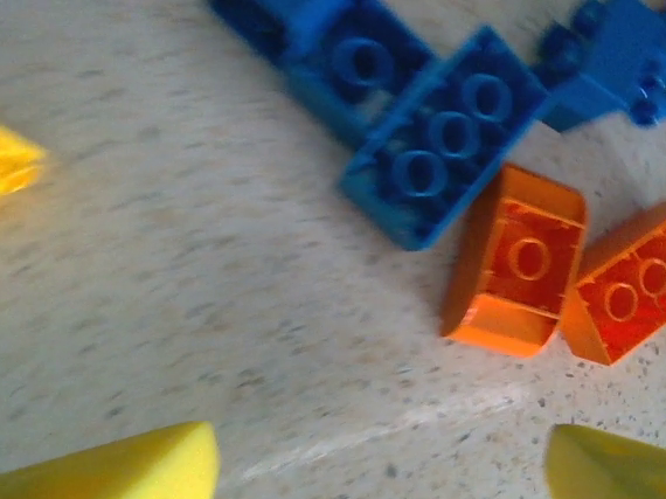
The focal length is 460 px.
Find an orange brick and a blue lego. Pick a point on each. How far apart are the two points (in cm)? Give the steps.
Orange brick: at (526, 227), depth ~ 14.3 cm
Blue lego: at (442, 140), depth ~ 13.4 cm
Gap across the image ~ 3.7 cm
Depth gap = 14.3 - 13.4 = 0.9 cm
Straight-line distance = sqrt(gap across the image**2 + depth gap**2) = sqrt(3.7**2 + 0.9**2) = 3.8 cm
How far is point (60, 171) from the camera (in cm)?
12.7
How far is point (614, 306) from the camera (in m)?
0.153
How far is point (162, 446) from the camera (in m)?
0.078
